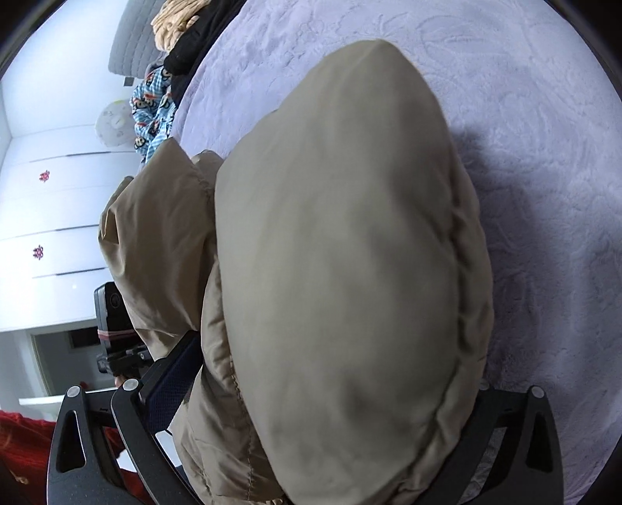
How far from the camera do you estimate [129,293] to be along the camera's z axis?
0.355 ft

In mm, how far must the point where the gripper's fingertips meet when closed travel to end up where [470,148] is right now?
121

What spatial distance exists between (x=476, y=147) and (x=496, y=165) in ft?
0.036

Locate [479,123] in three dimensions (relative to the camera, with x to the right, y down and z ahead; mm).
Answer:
(68, -56, 62)

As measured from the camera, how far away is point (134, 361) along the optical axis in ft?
0.679

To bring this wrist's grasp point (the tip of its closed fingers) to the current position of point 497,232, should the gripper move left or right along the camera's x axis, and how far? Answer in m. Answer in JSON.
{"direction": "right", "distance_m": 0.070}

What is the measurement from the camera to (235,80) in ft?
0.728

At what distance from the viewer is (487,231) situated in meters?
0.069

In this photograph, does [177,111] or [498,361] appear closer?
[498,361]

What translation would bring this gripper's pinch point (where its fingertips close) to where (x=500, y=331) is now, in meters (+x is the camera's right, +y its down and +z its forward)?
(0.074, -0.012, -0.064)

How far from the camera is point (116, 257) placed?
0.107 metres

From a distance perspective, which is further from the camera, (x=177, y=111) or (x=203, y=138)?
(x=177, y=111)

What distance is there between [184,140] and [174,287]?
1.491 feet

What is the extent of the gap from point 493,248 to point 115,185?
2.358 m

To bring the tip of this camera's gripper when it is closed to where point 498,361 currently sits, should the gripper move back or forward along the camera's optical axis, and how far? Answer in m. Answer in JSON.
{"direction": "back", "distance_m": 0.064}

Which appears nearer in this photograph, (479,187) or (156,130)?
(479,187)

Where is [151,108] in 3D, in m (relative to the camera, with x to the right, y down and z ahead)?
(-0.552, -0.570, 0.592)

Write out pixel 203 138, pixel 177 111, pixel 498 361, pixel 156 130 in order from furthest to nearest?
pixel 156 130 → pixel 177 111 → pixel 203 138 → pixel 498 361

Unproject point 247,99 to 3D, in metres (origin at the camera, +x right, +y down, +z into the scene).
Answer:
(-0.058, -0.171, 0.198)

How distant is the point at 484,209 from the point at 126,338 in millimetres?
317

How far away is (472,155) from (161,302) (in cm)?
16.6

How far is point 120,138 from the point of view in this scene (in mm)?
1380

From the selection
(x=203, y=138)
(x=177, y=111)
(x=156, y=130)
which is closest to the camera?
(x=203, y=138)

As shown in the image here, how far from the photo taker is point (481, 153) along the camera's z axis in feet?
0.212

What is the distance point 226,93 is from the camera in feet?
0.799

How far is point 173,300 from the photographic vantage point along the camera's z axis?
0.119 metres

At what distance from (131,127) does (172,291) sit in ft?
7.341
